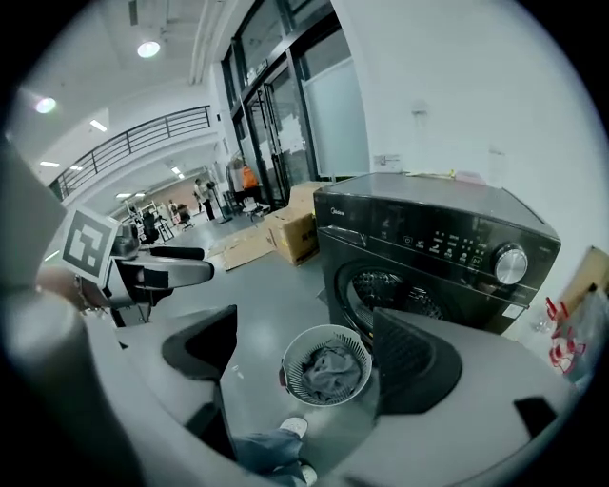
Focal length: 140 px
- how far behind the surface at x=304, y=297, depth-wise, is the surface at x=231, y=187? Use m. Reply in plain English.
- The difference in camera distance, the surface at x=231, y=187 minus the surface at x=304, y=297, is 2.11 m.
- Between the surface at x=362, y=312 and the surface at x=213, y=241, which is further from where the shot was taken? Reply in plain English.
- As for the surface at x=213, y=241 and the surface at x=362, y=312, the farther away is the surface at x=213, y=241.
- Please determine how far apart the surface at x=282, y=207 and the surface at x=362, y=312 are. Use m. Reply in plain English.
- The actual distance between the surface at x=282, y=207 and the surface at x=362, y=312 is close to 2.77 m.
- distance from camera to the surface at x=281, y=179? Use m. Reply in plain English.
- The depth of the surface at x=281, y=179 is 2.48 m.
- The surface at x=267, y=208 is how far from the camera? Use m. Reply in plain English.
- The distance between the lens and the surface at x=267, y=208 is 3.25 m.
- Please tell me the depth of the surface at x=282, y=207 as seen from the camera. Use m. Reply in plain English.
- The photo places the surface at x=282, y=207 at a depth of 3.04 m.
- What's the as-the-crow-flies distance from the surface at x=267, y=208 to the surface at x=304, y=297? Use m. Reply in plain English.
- The direct distance between the surface at x=267, y=208 and the surface at x=304, y=297 works out to 2.60 m.
